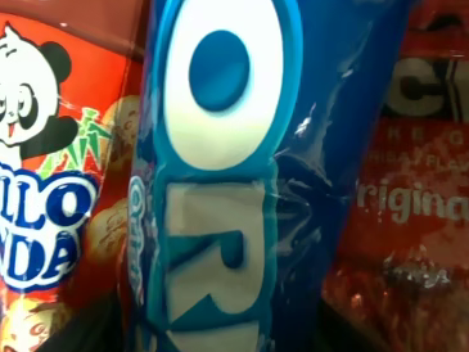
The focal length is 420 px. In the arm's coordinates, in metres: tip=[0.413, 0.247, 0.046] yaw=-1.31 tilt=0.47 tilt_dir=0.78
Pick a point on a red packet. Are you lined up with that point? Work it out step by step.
Red packet: pixel (41, 43)
Spot straight below the gripper: (198, 320)
Offset right in the image ~ -0.034 m
Offset up in the image ~ 0.062 m
Image right, in the arm's axes = (cos(yaw), sin(yaw)) = (cos(-1.31), sin(-1.31)) = (0.258, -0.966)
Image up, in the arm's axes = (-sin(yaw), cos(yaw)) = (0.966, 0.258)
Move = offset right * image right + offset up * image up = -0.034 * (0.258, -0.966) + 0.062 * (0.966, 0.258) = (0.051, 0.049) m
Goal = tip + move = (0.413, 0.247) + (0.051, 0.049) = (0.464, 0.296) m
Length of the move = sqrt(0.051**2 + 0.049**2) = 0.071 m
Lined up (within 0.02 m)? 0.071 >= 0.02, so no
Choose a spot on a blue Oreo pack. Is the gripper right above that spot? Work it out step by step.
Blue Oreo pack: pixel (282, 13)
Spot straight below the gripper: (198, 320)
Offset right in the image ~ 0.019 m
Offset up in the image ~ 0.056 m
Image right, in the arm's axes = (cos(yaw), sin(yaw)) = (cos(-1.31), sin(-1.31)) = (0.258, -0.966)
Image up, in the arm's axes = (-sin(yaw), cos(yaw)) = (0.966, 0.258)
Move = offset right * image right + offset up * image up = 0.019 * (0.258, -0.966) + 0.056 * (0.966, 0.258) = (0.059, -0.004) m
Goal = tip + move = (0.413, 0.247) + (0.059, -0.004) = (0.472, 0.243) m
Length of the move = sqrt(0.059**2 + (-0.004)**2) = 0.059 m
Lined up (within 0.02 m)? 0.059 >= 0.02, so no
